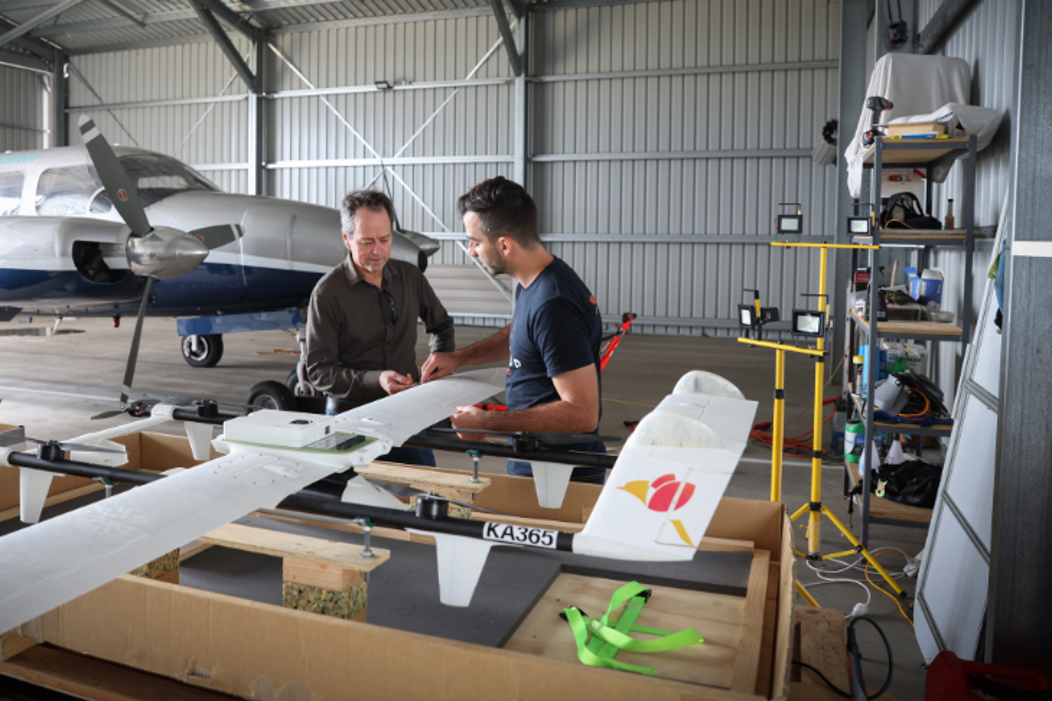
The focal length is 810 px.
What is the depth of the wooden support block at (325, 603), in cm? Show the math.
Edges: (282, 600), (366, 600)
True span ≈ 20.9 cm
Span in pixels = 366 - 282 = 84 px
Distance from the camera = focal length × true span / span in pixels = 810 × 20.9 / 84 = 201.5 cm
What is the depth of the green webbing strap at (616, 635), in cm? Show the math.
Edges: (560, 613), (703, 639)
True span ≈ 36.5 cm
Span in pixels = √((703 - 560)² + (639 - 613)²) = 145 px
Distance from the camera = focal length × true span / span in pixels = 810 × 36.5 / 145 = 203.9 cm
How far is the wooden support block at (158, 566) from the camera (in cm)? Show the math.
Edges: (129, 573), (177, 573)
True span ≈ 14.0 cm
Span in pixels = 177 - 129 = 48 px
Distance from the camera = focal length × true span / span in pixels = 810 × 14.0 / 48 = 236.2 cm
